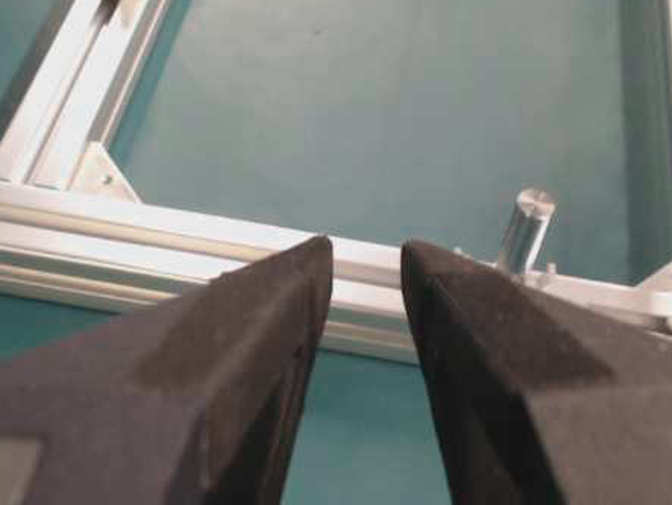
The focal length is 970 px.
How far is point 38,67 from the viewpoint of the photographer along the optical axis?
438 millimetres

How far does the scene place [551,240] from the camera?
39.8 cm

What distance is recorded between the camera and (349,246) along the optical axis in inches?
14.05

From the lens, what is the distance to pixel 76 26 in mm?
417

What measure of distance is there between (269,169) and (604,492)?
0.349 m

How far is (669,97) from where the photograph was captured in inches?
17.97

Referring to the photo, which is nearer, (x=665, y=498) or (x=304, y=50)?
(x=665, y=498)

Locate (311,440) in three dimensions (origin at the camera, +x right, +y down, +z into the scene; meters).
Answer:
(-0.008, 0.065, 0.336)

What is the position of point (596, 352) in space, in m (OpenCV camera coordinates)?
(0.024, 0.009, 0.089)

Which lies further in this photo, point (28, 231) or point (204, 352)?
point (28, 231)

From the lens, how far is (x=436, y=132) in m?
0.432

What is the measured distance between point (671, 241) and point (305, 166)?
0.157m

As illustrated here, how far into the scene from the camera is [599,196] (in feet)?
1.364

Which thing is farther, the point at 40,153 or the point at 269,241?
the point at 40,153

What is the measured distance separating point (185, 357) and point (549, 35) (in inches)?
16.71

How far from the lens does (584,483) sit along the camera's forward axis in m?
0.070

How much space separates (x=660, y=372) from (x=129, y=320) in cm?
5.2

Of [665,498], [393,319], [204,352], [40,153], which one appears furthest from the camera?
[40,153]

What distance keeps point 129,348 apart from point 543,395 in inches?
1.53

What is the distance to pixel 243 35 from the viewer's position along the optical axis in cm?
46.2

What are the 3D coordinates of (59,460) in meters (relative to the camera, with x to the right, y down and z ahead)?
(-0.021, 0.016, 0.072)

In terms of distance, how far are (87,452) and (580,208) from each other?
36.0 cm

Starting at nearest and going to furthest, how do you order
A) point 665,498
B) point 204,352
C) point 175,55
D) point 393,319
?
1. point 665,498
2. point 204,352
3. point 393,319
4. point 175,55
